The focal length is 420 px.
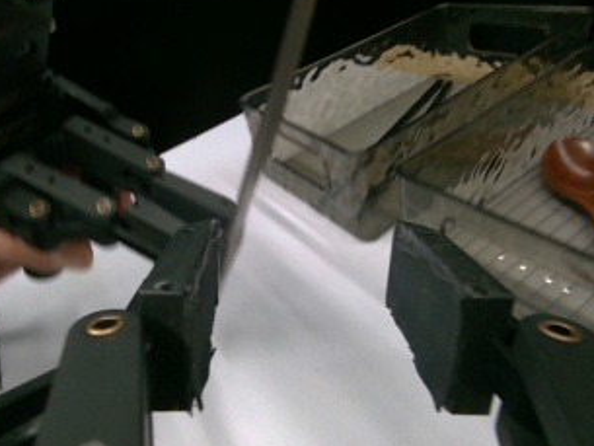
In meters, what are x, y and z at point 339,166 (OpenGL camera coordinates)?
(0.027, 0.037, -0.280)

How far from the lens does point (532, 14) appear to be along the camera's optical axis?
1.279 ft

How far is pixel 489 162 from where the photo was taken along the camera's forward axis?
0.974ft

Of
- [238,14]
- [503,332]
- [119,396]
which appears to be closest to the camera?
[119,396]

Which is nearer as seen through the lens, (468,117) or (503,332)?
(503,332)

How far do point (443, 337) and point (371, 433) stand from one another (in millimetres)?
154

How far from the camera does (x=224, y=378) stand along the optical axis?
0.811ft

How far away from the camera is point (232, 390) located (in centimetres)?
24.0

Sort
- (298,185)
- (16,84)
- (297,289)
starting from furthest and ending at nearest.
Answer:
1. (298,185)
2. (297,289)
3. (16,84)

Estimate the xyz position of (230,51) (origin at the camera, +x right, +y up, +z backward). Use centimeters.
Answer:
(-14.2, 36.5, -88.8)

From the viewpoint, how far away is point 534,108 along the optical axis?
0.298 metres

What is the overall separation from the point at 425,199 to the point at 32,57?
19.5 cm

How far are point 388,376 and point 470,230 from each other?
0.087m

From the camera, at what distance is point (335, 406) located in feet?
0.729

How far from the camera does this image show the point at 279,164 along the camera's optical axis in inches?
14.12

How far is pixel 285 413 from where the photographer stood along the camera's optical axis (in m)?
0.224

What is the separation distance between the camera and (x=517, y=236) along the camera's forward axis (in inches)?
7.52

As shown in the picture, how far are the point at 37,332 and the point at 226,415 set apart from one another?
0.578ft

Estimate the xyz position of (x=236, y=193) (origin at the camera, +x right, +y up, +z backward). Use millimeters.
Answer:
(-58, 28, -397)

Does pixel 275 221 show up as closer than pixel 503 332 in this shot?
No

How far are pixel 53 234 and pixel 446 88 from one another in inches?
16.84

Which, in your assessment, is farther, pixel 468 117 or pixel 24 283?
pixel 24 283
